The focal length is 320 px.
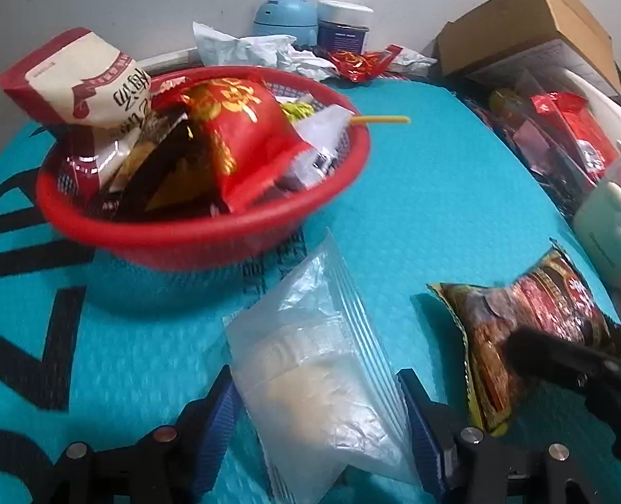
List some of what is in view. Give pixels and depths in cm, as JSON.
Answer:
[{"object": "teal mat", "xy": [419, 201], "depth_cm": 20.8}, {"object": "red basket", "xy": [193, 243], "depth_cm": 9.8}]

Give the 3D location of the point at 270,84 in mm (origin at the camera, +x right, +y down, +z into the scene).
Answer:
(-29, -122, 205)

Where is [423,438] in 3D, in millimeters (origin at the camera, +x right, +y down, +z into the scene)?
(32, 52, 74)

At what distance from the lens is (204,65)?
0.34 meters

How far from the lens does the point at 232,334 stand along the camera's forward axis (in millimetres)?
103

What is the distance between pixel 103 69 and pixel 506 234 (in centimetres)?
26.7

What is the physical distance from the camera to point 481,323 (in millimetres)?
119

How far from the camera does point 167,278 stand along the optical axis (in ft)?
0.49

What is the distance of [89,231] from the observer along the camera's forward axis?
92mm

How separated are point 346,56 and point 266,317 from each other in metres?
0.36

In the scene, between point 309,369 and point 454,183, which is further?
point 454,183

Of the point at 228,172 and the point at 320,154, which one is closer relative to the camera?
the point at 228,172

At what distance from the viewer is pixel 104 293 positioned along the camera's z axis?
140mm

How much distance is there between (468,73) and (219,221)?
0.48m

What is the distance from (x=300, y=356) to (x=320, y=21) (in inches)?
16.62

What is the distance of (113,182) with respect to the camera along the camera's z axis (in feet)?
0.41

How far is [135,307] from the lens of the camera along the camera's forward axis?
138 mm

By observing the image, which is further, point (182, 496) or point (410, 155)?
point (410, 155)
